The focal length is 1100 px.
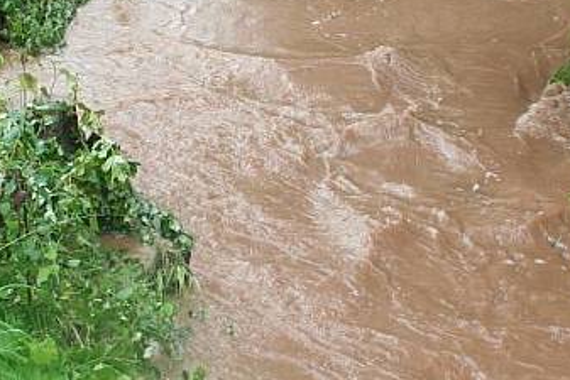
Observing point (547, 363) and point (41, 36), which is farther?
point (41, 36)

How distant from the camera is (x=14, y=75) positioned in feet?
26.0

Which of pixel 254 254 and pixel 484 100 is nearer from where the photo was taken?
pixel 254 254

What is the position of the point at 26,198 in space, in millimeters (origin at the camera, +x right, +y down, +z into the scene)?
(-1059, 34, 4482)

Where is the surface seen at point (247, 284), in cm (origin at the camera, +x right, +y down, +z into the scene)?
(-20, 49, 582)

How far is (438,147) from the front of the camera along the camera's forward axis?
299 inches

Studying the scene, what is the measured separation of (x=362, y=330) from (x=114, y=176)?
1448 mm

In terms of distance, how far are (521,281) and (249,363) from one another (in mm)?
1726

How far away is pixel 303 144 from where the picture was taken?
7.53 meters

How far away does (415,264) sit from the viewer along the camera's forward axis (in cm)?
616

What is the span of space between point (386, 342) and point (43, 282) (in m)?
1.94

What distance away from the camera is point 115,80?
8.39 metres

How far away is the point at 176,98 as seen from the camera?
8114mm

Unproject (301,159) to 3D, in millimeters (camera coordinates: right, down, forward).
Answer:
(112, -205, 7307)

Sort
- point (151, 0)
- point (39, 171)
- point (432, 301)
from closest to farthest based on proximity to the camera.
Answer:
point (39, 171)
point (432, 301)
point (151, 0)

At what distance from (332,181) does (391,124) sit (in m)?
0.99

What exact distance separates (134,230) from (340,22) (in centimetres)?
517

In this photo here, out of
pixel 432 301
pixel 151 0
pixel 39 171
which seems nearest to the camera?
pixel 39 171

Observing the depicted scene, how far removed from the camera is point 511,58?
9.24 m

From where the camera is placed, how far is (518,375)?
5272 millimetres

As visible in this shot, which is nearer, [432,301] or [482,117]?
[432,301]

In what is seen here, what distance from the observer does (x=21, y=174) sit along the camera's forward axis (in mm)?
4571

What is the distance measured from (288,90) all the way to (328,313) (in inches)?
124
